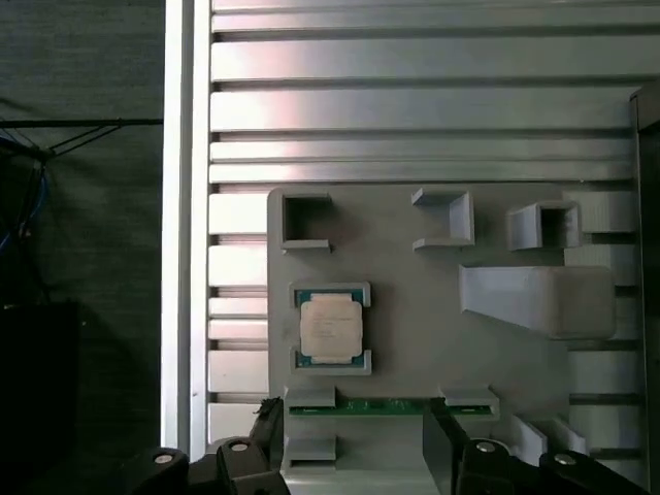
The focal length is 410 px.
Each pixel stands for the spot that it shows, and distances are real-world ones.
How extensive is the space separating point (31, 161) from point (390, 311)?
4.171 ft

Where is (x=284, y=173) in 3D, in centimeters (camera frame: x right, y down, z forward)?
(-3.4, -6.0, 31.4)

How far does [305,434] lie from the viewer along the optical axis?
0.297m

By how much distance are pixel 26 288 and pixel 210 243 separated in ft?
3.773

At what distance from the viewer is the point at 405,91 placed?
12.30 inches

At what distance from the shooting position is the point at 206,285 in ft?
1.028

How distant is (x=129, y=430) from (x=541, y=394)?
118.5 cm

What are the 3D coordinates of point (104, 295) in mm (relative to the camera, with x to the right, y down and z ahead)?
(-644, 126, 1172)

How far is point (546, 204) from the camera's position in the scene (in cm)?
26.2

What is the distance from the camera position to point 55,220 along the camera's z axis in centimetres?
119.4

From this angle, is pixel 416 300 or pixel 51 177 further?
pixel 51 177

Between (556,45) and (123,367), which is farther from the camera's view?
(123,367)

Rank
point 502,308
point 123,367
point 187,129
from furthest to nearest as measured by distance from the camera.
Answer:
1. point 123,367
2. point 187,129
3. point 502,308

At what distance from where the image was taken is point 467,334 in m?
0.297

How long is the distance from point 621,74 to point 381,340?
0.887 ft

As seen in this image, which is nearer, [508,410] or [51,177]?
[508,410]

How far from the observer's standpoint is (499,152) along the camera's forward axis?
30.8 cm

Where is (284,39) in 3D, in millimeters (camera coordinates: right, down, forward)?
(-34, -166, 318)

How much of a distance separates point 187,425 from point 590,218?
0.343 m

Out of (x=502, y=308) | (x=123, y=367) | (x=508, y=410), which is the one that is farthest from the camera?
(x=123, y=367)

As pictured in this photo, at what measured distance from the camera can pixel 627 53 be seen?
1.006ft

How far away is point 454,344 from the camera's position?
29.8 centimetres

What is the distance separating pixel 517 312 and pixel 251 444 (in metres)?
0.155
